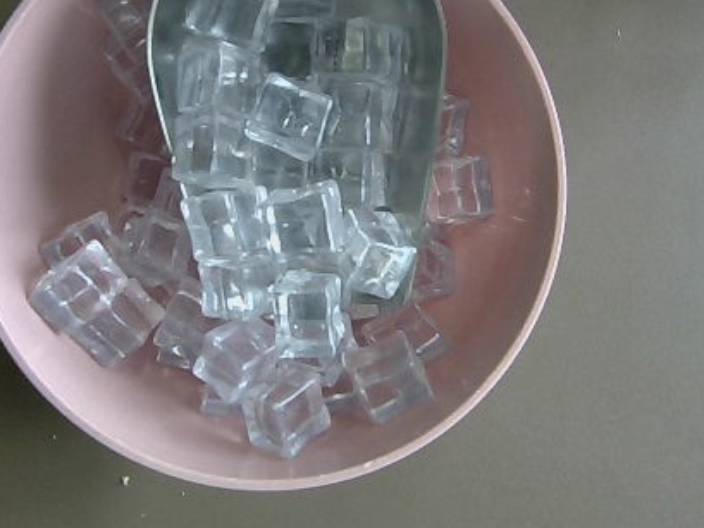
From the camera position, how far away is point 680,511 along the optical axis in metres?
0.386

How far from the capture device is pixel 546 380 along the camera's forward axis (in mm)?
376

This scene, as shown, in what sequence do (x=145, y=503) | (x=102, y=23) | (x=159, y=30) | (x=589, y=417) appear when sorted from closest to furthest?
(x=159, y=30) < (x=102, y=23) < (x=145, y=503) < (x=589, y=417)

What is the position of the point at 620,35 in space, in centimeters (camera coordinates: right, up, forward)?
(12.8, 10.9, 38.0)

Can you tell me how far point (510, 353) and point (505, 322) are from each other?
0.63 inches

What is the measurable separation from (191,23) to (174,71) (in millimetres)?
17

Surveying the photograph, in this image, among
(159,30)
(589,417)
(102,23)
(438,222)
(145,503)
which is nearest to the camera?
(159,30)

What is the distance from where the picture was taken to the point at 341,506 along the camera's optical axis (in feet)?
1.185

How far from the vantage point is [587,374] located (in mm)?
379

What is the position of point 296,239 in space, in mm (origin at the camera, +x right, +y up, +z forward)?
(-19, 8, 267)

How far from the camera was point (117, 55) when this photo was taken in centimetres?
29.4

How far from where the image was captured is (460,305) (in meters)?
0.314

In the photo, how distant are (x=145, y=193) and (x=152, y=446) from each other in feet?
0.347

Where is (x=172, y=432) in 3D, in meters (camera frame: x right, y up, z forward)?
(-0.062, -0.058, 0.278)

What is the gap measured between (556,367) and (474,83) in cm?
14.6

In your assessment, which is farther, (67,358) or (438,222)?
(438,222)

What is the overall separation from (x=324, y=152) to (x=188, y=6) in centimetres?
6.7

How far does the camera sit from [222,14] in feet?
0.862

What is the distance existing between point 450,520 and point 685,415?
12.2cm

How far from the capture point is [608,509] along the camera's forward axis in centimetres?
38.1

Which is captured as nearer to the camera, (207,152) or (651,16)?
(207,152)

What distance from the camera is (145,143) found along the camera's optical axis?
32.2 centimetres

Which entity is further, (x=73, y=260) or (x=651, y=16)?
(x=651, y=16)
